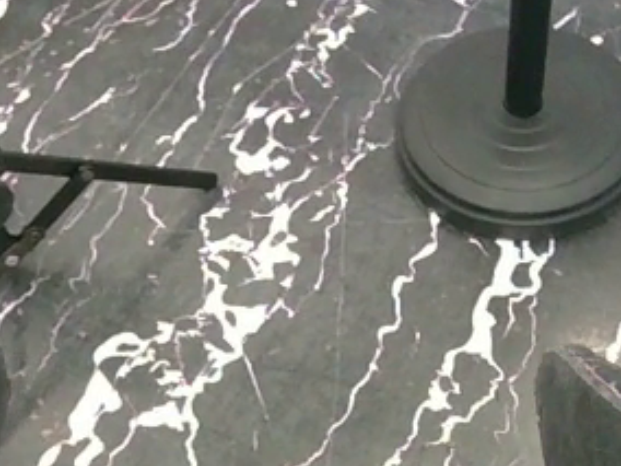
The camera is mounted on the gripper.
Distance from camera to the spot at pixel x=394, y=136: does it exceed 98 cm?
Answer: Nope.
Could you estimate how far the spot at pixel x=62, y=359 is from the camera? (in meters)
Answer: ~0.402 m.
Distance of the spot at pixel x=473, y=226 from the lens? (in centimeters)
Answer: ~40.6 cm.
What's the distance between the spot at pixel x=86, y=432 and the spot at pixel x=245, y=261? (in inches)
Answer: ~3.9 in.
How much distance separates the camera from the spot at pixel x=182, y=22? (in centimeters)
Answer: ~50.1 cm.
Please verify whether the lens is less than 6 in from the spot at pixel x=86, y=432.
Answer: Nope.
